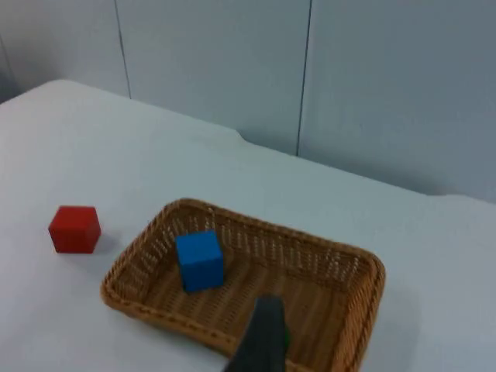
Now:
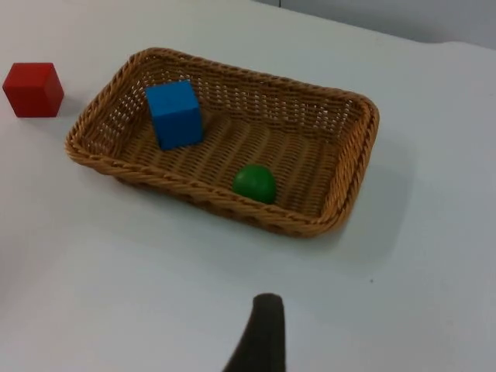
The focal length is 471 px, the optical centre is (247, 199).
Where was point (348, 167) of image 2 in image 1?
[357, 322]
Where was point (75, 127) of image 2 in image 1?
[111, 272]
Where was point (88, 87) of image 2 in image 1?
[123, 226]
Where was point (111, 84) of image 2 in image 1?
[145, 232]
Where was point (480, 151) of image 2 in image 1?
[482, 306]
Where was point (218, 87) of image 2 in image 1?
[239, 235]
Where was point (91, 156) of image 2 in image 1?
[122, 301]
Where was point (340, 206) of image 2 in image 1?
[349, 363]
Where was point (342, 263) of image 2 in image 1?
out of view
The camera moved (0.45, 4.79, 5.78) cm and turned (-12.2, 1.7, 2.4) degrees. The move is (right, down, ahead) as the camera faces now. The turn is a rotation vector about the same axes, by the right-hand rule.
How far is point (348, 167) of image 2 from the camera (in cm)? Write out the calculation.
In image 1: (357, 322)
Lens distortion: small
Without the rotation = (357, 322) rotated by (12.2, -1.7, -2.4) degrees = (342, 214)
Disparity in y = 214 - 167 = 47 px
Pixels from centre = 214 - 199 = 15 px
Depth = (focal length · move down - pixels from centre · move ahead) / disparity = (471 · 4.79 - 15 · 5.78) / 47 = (2256.09 - 86.7) / 47 = 2169.39 / 47 = 46.2 cm
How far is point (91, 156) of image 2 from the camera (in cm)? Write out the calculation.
In image 1: (122, 301)
Lens distortion: small
Without the rotation = (122, 301) rotated by (12.2, -1.7, -2.4) degrees = (112, 205)
Disparity in y = 205 - 156 = 49 px
Pixels from centre = 205 - 199 = 6 px
Depth = (focal length · move down - pixels from centre · move ahead) / disparity = (471 · 4.79 - 6 · 5.78) / 49 = (2256.09 - 34.68) / 49 = 2221.41 / 49 = 45.3 cm
